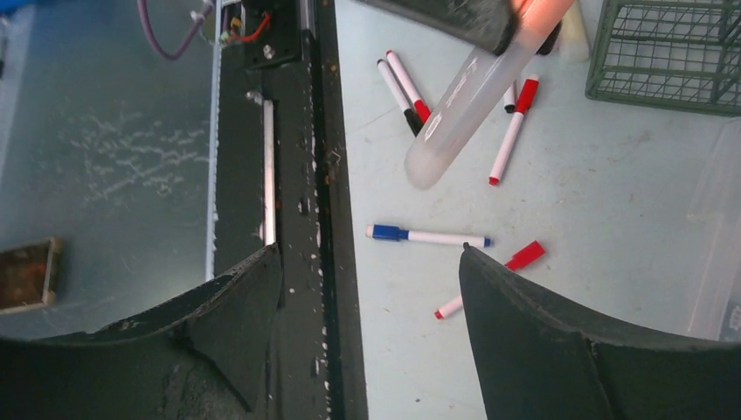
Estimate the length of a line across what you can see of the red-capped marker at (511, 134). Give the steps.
Real size ≈ 10.9 cm
Endpoints: (492, 184), (535, 75)
Size in the image = √((535 − 492)² + (184 − 75)²) = 117 px
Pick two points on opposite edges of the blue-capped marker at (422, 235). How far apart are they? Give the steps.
Real size ≈ 11.3 cm
Endpoints: (366, 230), (492, 243)
Size in the image = √((492 − 366)² + (243 − 230)²) = 127 px
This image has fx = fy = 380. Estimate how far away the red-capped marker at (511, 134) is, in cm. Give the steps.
Distance = focal length × real size / size in the image = 380 × 10.9 / 117 = 35.4 cm
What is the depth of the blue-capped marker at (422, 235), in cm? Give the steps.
Distance = focal length × real size / size in the image = 380 × 11.3 / 127 = 33.8 cm
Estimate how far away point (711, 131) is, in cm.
30.8
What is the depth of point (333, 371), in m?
0.34
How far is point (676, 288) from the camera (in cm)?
28.7
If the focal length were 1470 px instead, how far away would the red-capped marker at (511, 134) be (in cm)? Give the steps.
Distance = focal length × real size / size in the image = 1470 × 10.9 / 117 = 136.9 cm
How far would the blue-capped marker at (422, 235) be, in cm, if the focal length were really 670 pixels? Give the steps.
Distance = focal length × real size / size in the image = 670 × 11.3 / 127 = 59.6 cm
